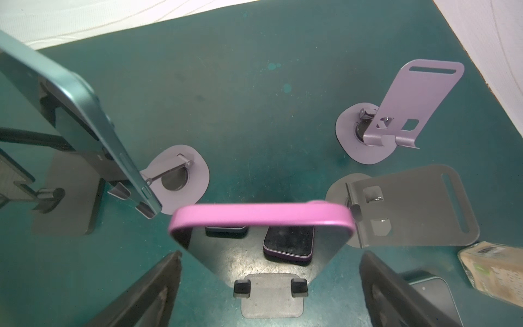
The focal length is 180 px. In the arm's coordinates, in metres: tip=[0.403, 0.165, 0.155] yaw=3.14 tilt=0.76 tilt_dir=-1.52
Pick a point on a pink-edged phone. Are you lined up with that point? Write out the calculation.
Pink-edged phone: pixel (262, 217)
Going straight down, the gripper lands at: (273, 235)
Gap right in the picture ≈ 0.000 m
Gap up in the picture ≈ 0.021 m
Picture right, in the arm's axes = (cos(yaw), sin(yaw)) = (cos(3.14), sin(3.14)) = (-1.000, 0.002)
Picture up, in the arm's axes = (-sin(yaw), cos(yaw)) = (-0.002, -1.000)
Move = gap right * picture right + gap up * picture up = 0.000 * (-1.000, 0.002) + 0.021 * (-0.002, -1.000) = (0.000, -0.021) m
Target = tip + move = (0.403, 0.165) + (0.000, -0.021) = (0.403, 0.144) m
Distance to move = sqrt(0.000^2 + (-0.021)^2) = 0.021 m
Lined up (within 0.02 m)? 0.021 >= 0.02, so no
